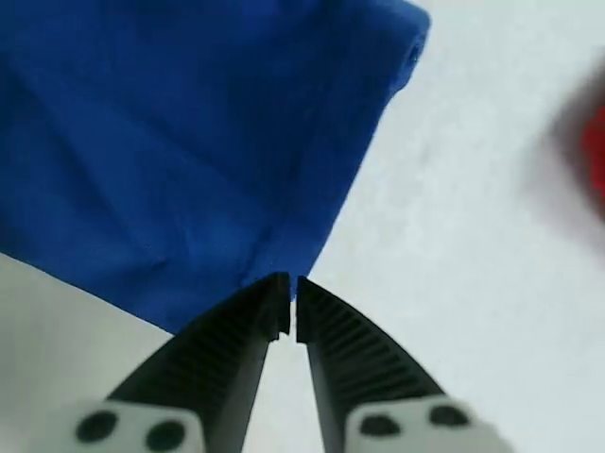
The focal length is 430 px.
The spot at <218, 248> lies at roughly 17.6 cm from the camera.
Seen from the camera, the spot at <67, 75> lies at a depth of 15.9 cm.
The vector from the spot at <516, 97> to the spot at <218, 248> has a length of 13.4 cm.
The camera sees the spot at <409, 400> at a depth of 8.1 cm.
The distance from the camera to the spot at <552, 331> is 19.2 cm.
